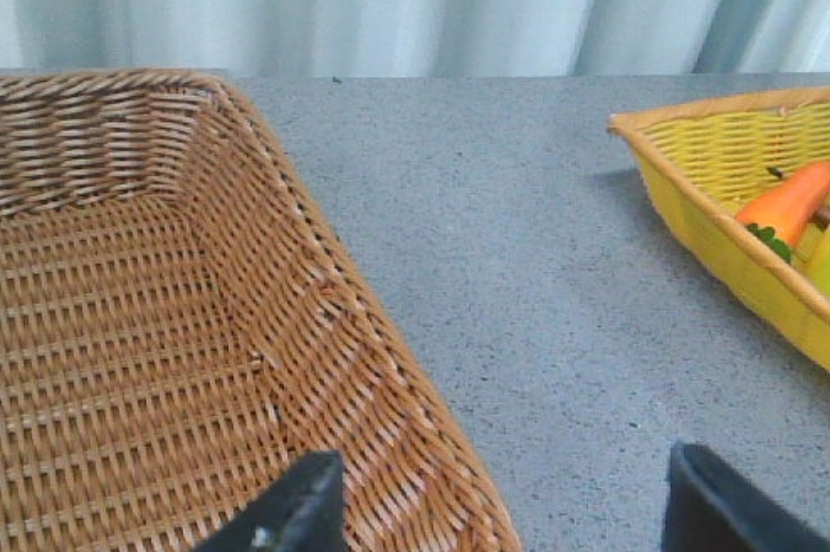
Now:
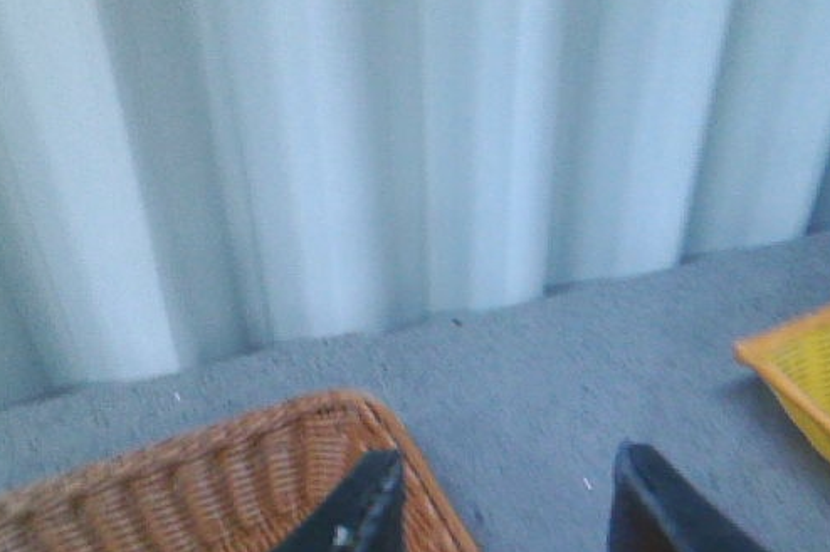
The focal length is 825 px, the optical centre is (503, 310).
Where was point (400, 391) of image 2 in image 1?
hidden
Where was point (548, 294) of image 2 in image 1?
[436, 76]
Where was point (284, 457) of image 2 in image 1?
[131, 130]
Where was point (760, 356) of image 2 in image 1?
[633, 128]
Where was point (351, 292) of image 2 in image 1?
[224, 22]
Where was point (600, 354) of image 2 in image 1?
[479, 131]
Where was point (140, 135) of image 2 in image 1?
out of view
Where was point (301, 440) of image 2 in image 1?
[151, 116]
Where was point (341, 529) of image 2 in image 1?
on the gripper
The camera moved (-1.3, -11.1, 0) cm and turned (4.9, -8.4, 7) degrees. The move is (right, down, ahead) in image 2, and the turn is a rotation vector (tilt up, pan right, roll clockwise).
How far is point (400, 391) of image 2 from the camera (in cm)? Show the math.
In image 1: hidden, so can't triangulate
Estimated depth ~ 55.2 cm
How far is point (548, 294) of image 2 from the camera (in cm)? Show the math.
In image 1: (436, 76)
Lens distortion: small
Without the rotation = (436, 76) rotated by (-4.9, 8.4, -7) degrees = (534, 154)
Parallax in y = 154 - 294 = -140 px
Pixels from centre = 154 - 310 = -156 px
Depth = (focal length * move down - pixels from centre * move ahead) / parallax = (825 * (-11.1) - (-156) * 0) / (-140) = (-9157.5 - 0) / (-140) = -9157.5 / (-140) = 65.4 cm
